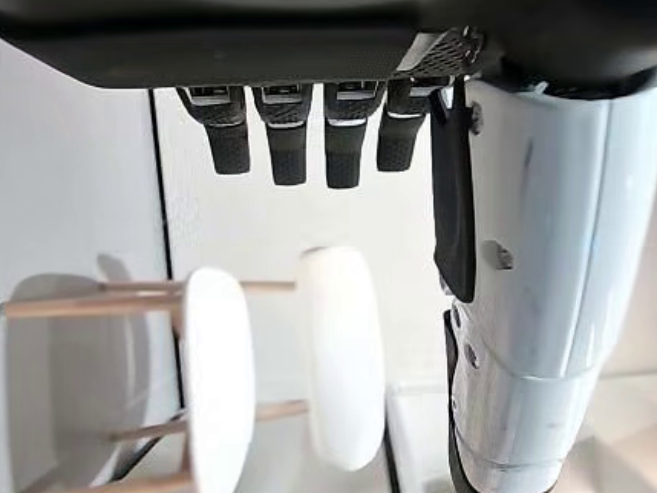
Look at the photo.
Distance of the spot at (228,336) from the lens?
89.0 centimeters
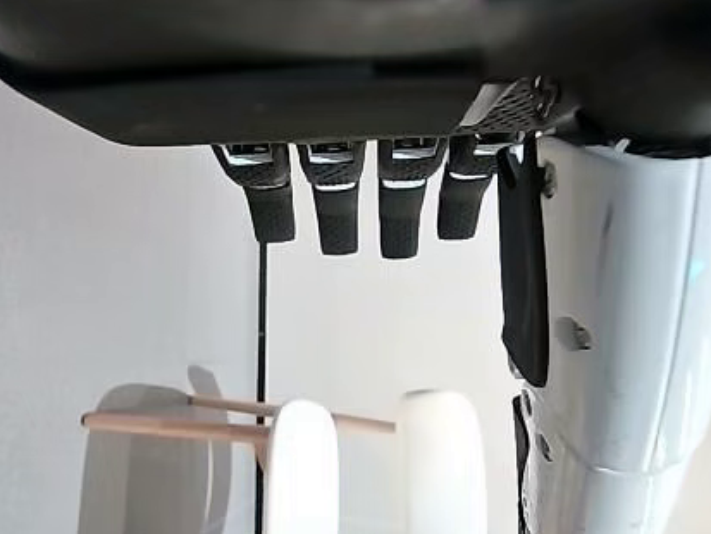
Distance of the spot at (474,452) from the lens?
90.1 centimeters
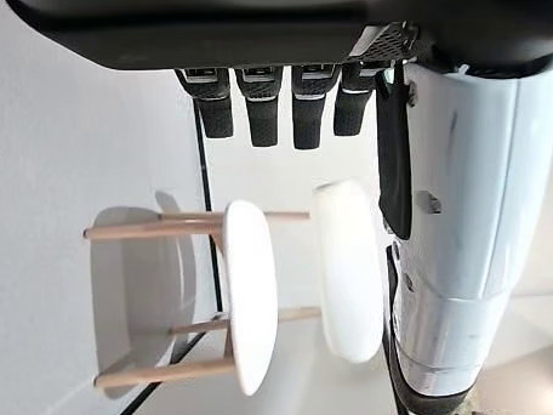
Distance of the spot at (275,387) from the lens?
88.0 centimeters
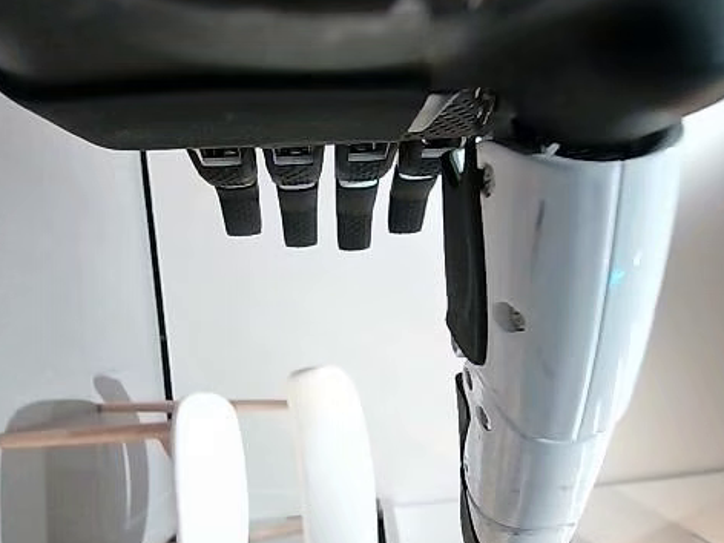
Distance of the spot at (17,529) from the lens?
78.2 centimeters
